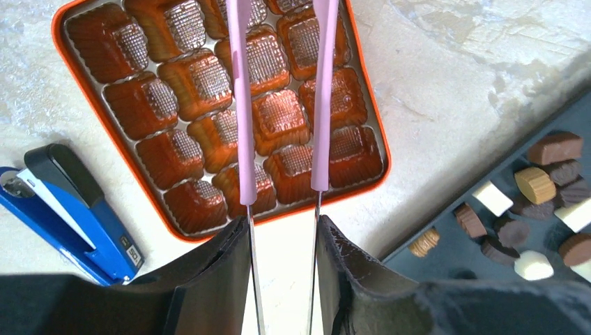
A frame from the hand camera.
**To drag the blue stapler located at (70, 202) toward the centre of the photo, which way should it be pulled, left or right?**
right

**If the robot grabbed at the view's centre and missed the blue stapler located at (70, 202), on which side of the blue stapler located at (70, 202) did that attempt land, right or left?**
right

